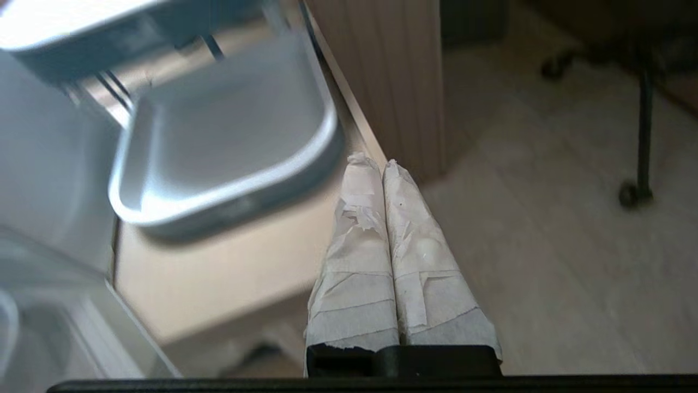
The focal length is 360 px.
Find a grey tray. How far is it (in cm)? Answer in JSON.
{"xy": [231, 141], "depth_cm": 59.4}
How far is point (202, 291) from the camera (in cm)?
44.8
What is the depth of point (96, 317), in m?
0.438
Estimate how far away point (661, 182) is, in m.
1.334
